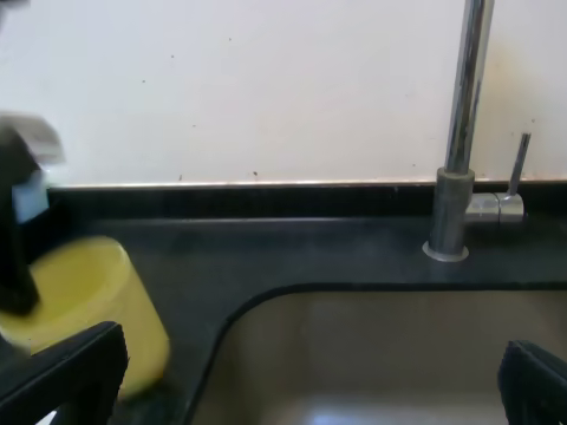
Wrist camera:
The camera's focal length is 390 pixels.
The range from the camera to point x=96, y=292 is 27 centimeters.
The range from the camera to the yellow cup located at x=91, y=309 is 22 centimeters.
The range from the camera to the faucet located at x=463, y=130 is 36 centimeters.
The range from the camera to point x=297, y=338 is 38 centimeters.
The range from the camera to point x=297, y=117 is 47 centimeters.
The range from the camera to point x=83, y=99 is 49 centimeters.
